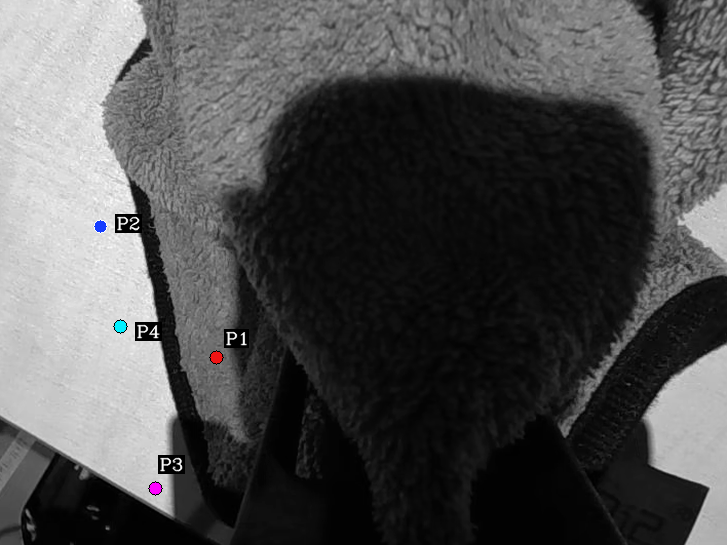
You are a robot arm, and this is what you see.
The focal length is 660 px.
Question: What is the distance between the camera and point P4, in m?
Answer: 0.16 metres

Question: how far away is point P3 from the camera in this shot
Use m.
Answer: 0.17 metres

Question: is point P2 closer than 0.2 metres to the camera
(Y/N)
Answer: Y

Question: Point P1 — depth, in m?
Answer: 0.14 metres

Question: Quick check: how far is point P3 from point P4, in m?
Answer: 0.04 metres

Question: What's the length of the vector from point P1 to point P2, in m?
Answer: 0.05 metres

